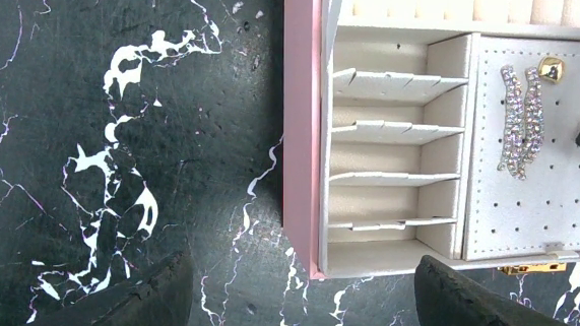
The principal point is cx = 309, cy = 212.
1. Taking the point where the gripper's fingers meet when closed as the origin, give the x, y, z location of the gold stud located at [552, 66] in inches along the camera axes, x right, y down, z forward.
(4.2, -3.2, 1.5)
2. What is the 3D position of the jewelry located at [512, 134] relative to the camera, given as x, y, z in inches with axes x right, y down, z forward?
(3.5, -1.3, 7.5)
